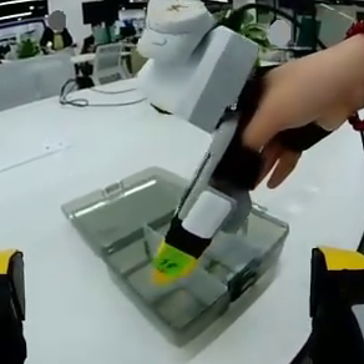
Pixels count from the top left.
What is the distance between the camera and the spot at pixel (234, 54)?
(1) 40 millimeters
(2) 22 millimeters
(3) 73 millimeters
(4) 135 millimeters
4
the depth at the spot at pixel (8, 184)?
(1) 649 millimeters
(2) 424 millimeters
2
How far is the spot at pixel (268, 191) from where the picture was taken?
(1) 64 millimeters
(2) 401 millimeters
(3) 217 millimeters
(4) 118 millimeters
2
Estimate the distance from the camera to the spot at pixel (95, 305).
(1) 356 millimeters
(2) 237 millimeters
2
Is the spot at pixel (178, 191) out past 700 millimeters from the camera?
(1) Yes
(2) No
2
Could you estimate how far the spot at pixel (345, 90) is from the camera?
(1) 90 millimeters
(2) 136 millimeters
2
